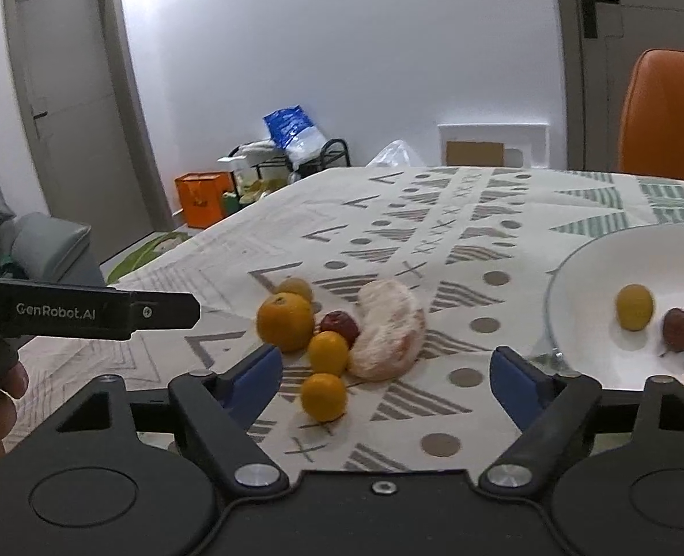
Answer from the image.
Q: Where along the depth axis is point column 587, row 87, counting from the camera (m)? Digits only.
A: 1.30
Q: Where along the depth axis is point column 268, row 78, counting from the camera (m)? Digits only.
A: 2.02
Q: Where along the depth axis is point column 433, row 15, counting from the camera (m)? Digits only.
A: 1.47
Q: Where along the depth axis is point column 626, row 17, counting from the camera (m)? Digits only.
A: 1.07
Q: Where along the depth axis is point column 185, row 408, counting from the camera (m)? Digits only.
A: 0.08
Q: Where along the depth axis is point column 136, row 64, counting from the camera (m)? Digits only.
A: 2.29
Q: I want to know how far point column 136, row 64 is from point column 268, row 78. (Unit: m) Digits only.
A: 1.04
